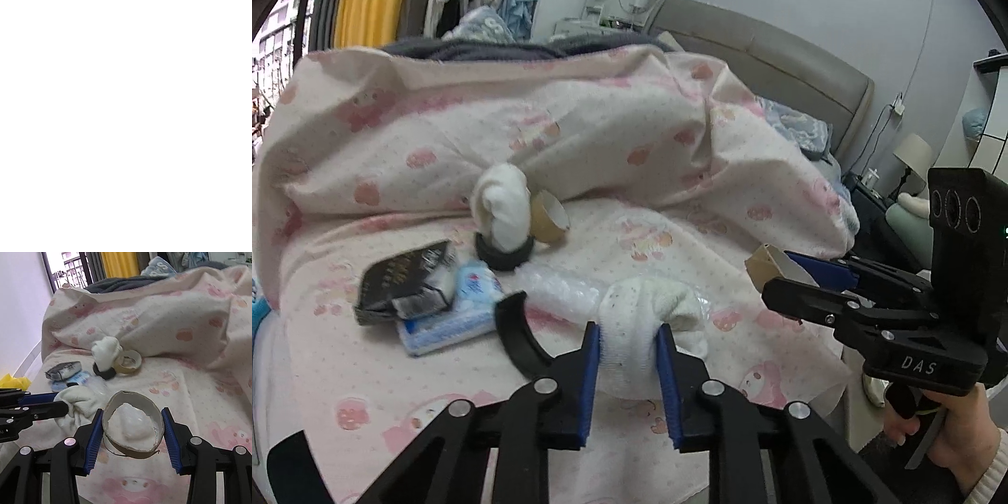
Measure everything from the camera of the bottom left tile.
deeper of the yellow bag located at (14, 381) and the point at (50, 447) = The yellow bag located at (14, 381).
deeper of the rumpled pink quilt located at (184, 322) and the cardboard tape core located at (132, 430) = The rumpled pink quilt.
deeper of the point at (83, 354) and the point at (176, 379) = The point at (83, 354).
